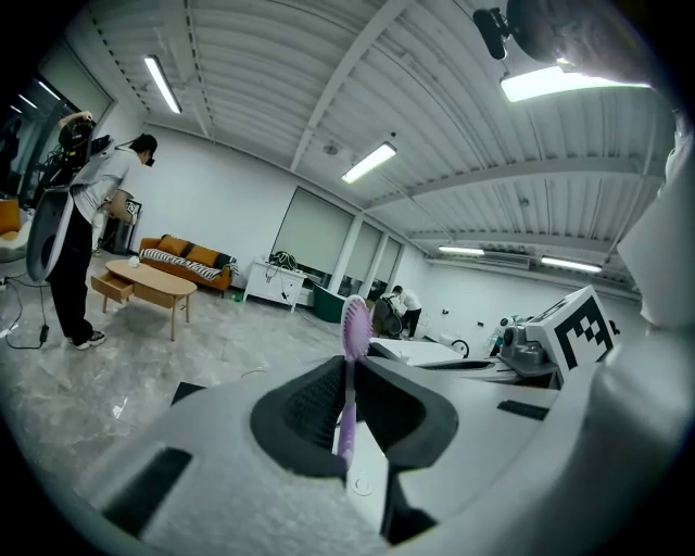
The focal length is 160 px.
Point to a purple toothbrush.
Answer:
(348, 380)

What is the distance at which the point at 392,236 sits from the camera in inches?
184.27

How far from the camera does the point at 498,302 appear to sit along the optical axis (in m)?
3.333

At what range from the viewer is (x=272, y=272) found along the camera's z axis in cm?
278.4

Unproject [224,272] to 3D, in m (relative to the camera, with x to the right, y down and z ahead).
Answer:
(-2.002, -0.083, 2.302)

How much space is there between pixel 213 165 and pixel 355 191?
306.4cm

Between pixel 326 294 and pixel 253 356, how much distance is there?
6.555 feet

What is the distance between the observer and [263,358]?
4.753ft

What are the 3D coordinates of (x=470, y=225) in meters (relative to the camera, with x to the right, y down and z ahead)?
(2.568, -1.083, 2.871)

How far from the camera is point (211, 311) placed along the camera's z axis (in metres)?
1.808

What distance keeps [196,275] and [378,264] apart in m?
4.127

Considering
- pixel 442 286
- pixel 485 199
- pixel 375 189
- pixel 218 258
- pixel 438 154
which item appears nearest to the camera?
pixel 438 154

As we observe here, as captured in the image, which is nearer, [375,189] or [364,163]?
[364,163]

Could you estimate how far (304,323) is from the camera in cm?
284.5

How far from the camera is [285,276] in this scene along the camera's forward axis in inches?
114.64

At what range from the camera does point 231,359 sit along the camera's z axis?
1214mm

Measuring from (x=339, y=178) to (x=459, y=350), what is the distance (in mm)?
5097

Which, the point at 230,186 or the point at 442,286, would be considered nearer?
the point at 230,186
